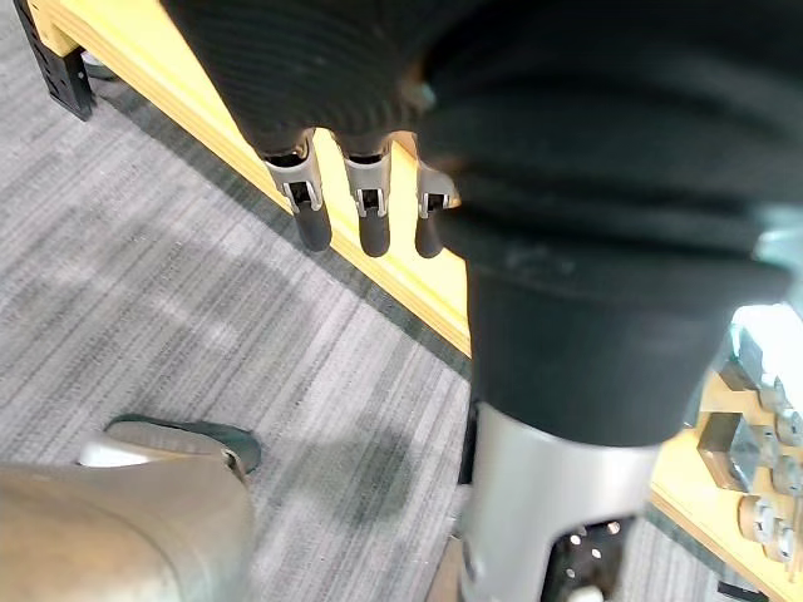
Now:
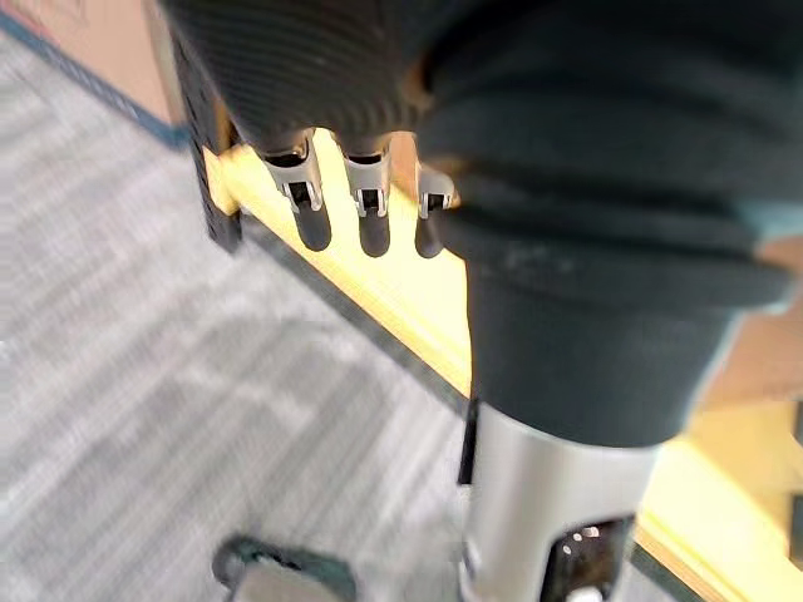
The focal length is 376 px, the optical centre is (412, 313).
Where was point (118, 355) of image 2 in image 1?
out of view
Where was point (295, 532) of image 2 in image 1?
[192, 408]
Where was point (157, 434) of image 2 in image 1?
[17, 319]
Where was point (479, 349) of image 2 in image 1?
on the gripper
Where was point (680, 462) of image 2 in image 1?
hidden
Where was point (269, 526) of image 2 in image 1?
[162, 404]
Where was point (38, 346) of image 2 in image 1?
out of view
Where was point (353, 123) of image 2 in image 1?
on the gripper
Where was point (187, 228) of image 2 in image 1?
[23, 85]
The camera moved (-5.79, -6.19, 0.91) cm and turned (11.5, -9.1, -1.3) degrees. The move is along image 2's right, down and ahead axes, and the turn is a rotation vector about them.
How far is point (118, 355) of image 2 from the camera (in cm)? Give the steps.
Match in image 1: out of view, so can't triangulate
Depth ≈ 47.3 cm
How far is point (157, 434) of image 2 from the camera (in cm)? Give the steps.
Match in image 1: (17, 319)
Lens distortion: small
With the camera's turn undone = (17, 319) rotated by (-11.5, 9.1, 1.3) degrees = (119, 382)
Disparity in y = 382 − 434 = -52 px
Pixels from centre = 382 − 313 = 69 px
Depth = (focal length × move down − pixels from centre × move ahead) / disparity = (376 × (-6.19) − 69 × 0.91) / (-52) = (-2327.44 − 62.79) / (-52) = -2390.23 / (-52) = 46.0 cm
